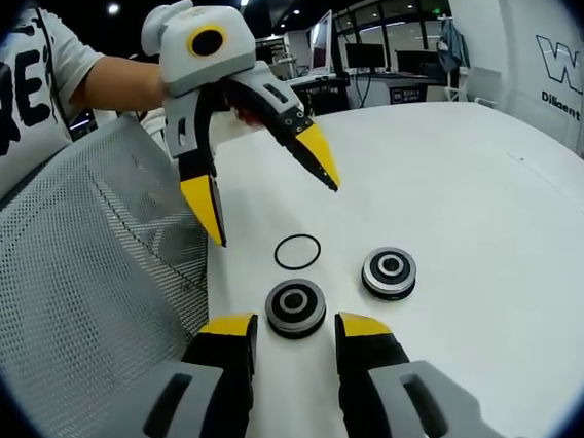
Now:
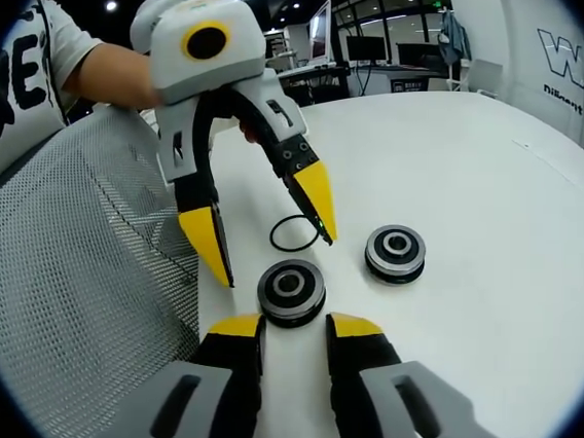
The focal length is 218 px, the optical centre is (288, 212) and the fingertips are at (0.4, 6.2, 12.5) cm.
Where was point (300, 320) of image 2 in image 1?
[304, 332]
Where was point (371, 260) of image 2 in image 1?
[367, 280]
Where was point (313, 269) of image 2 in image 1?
[315, 288]
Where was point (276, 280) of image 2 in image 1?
[282, 297]
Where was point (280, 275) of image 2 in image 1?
[285, 293]
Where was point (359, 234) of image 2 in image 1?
[357, 254]
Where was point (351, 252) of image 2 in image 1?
[349, 270]
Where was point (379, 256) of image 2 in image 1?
[374, 277]
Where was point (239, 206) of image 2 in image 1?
[242, 222]
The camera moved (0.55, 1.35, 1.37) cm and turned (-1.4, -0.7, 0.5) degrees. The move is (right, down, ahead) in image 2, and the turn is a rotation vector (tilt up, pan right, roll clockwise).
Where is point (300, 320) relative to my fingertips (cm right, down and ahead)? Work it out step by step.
In image 1: (304, 332)
Lens distortion: too large to triangulate
Depth by eye ≈ 11.8 cm
Right of the camera ≈ 0.7 cm
Down from the camera ≈ 6.4 cm
Offset = (right, down, depth) - fingertips = (0.7, 6.4, 11.8) - (0.4, 6.2, 12.5) = (0.3, 0.2, -0.7) cm
Between the fingers? yes
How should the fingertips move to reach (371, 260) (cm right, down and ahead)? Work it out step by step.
In image 1: (367, 280)
Lens distortion: too large to triangulate
Depth by eye ≈ 13.2 cm
Right of the camera ≈ 5.4 cm
Down from the camera ≈ 3.1 cm
Offset = (right, down, depth) - fingertips = (5.4, 3.1, 13.2) - (0.4, 6.2, 12.5) = (5.0, -3.1, 0.7) cm
Between the fingers? no
